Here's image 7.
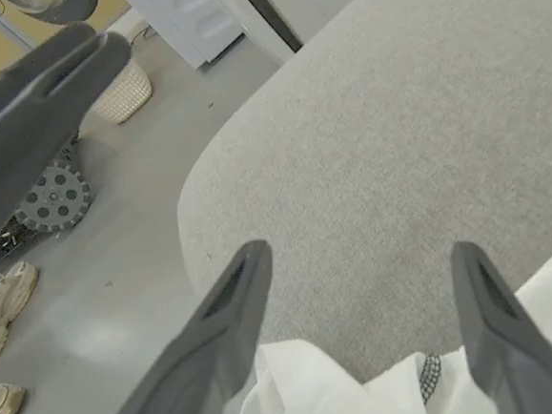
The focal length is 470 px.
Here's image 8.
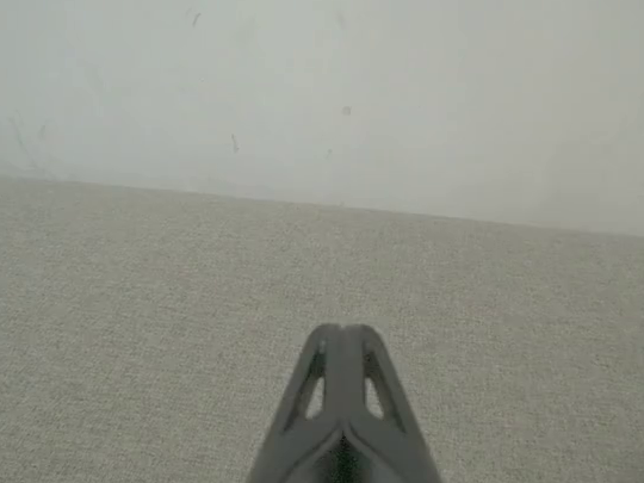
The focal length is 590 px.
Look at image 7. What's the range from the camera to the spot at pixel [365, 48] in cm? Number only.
35.1
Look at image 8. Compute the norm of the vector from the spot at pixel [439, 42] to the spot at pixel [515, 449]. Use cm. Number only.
40.9
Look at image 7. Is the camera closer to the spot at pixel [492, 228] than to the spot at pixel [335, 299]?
yes
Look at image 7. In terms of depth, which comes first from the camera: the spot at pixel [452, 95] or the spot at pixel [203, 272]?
spot at pixel [452, 95]
